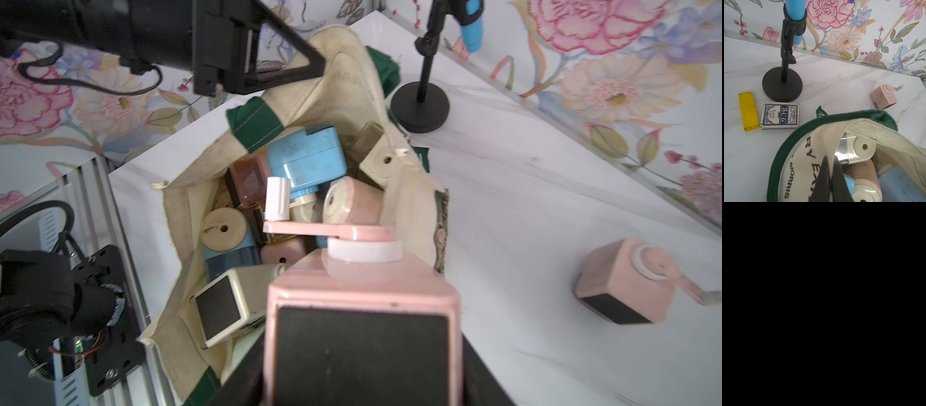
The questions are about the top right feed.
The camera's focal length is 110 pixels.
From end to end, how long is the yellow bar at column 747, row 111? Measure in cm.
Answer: 9.2
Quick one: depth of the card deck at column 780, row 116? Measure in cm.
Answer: 28.9
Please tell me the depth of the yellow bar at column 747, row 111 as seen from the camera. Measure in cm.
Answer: 27.3
